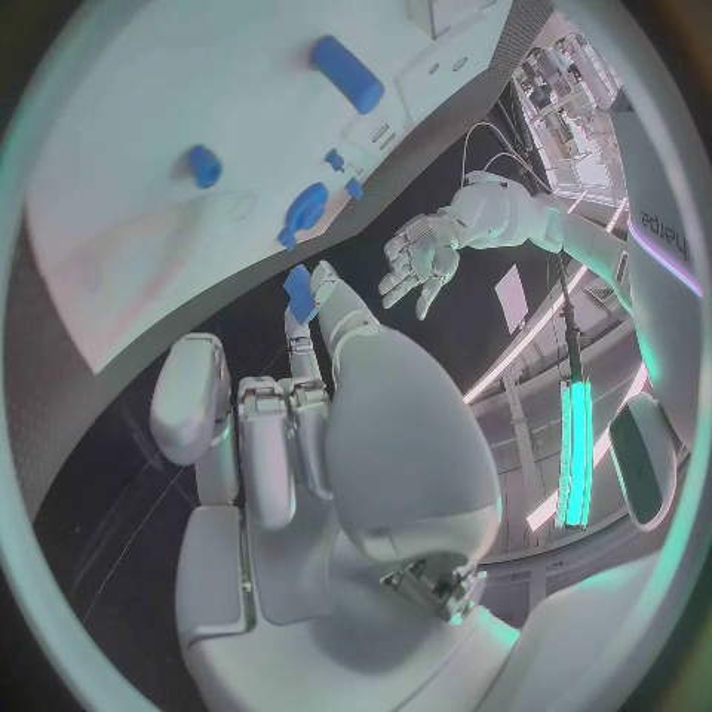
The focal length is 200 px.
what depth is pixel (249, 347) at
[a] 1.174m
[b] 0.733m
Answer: b
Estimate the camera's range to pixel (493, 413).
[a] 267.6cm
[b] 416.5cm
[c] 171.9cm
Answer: a
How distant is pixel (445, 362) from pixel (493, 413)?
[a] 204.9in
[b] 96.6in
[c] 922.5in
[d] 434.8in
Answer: b
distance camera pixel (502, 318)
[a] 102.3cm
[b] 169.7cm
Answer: a
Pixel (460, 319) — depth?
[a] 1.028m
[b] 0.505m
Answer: a
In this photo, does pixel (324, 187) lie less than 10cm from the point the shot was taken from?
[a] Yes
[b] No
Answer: b
